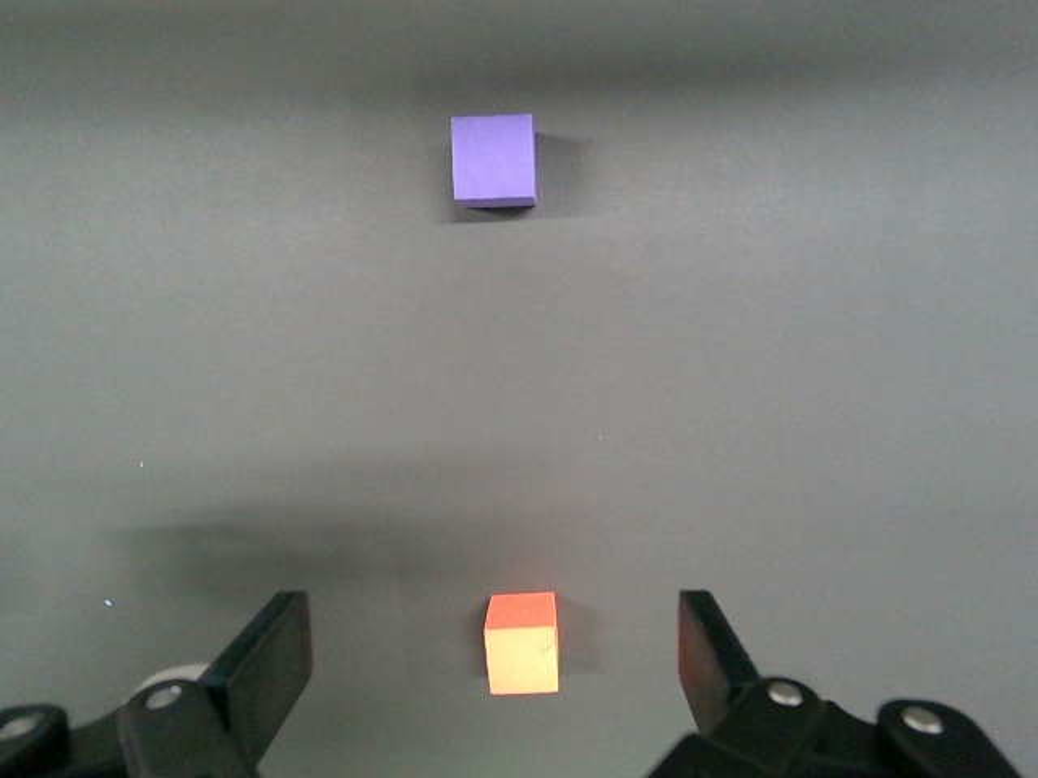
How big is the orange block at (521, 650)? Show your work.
True span ~ 8.4 cm
Opposite edges: (519, 593), (523, 692)
Span in pixels = sqrt((523 - 519)**2 + (692 - 593)**2) = 99 px
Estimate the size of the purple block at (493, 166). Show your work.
True span ~ 6.7 cm
Opposite edges: (492, 115), (495, 207)
Span in pixels = sqrt((495 - 492)**2 + (207 - 115)**2) = 92 px
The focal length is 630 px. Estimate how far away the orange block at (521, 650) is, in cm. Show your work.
Depth = focal length * true span / span in pixels = 630 * 8.4 / 99 = 53.5 cm
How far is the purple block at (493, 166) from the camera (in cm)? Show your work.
Depth = focal length * true span / span in pixels = 630 * 6.7 / 92 = 45.9 cm
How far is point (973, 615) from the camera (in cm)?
57.4
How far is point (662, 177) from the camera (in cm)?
52.0
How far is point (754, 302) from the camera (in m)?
0.534
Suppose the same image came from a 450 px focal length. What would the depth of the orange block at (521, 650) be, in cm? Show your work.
Depth = focal length * true span / span in pixels = 450 * 8.4 / 99 = 38.2 cm
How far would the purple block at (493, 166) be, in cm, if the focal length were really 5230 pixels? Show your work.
Depth = focal length * true span / span in pixels = 5230 * 6.7 / 92 = 380.9 cm
